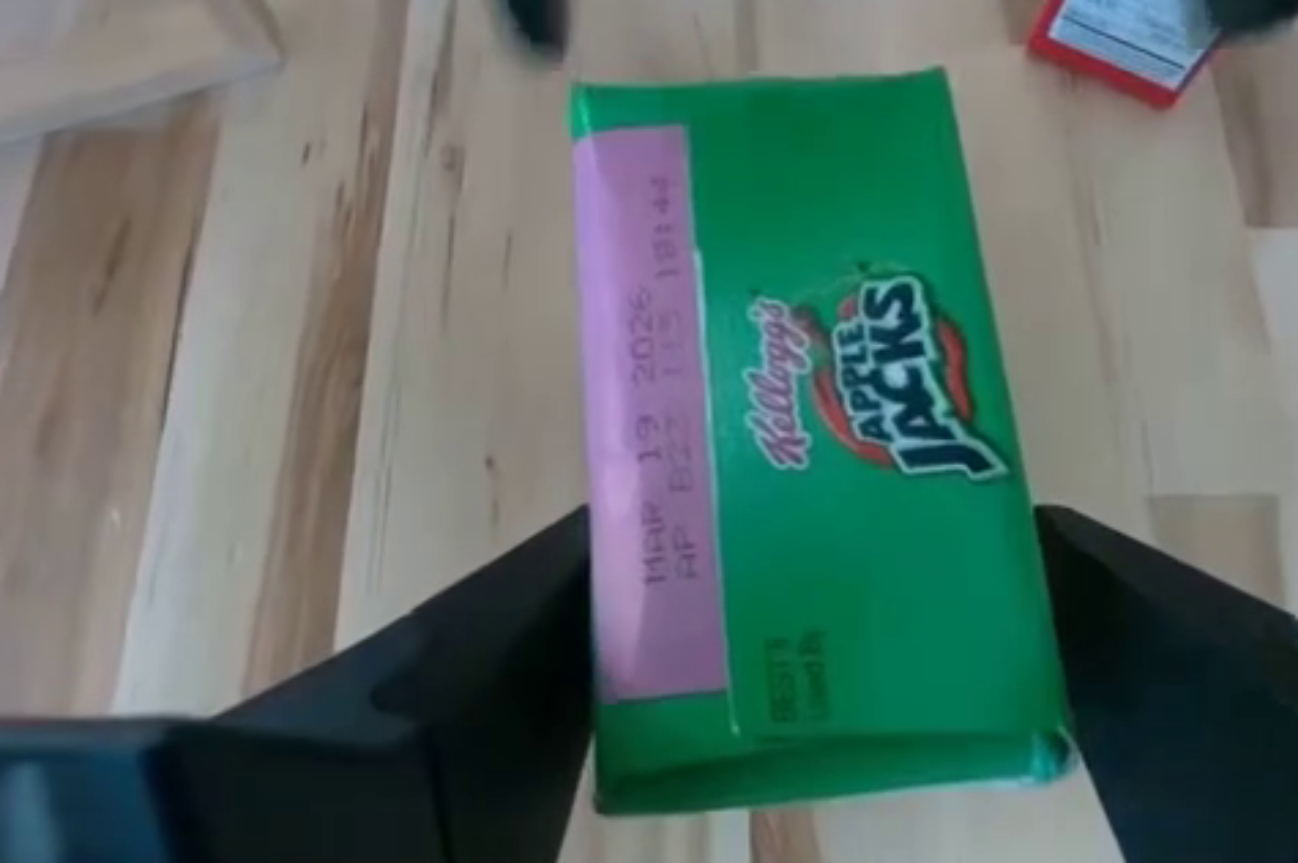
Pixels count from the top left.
How much length does the box at (x=815, y=443) have? Use cm.

6.9

Give your best guess for how wide the box at (x=815, y=443) is. Use cm.

4.0

What is the distance between the camera and the box at (x=815, y=443)? Use cm.

8.2

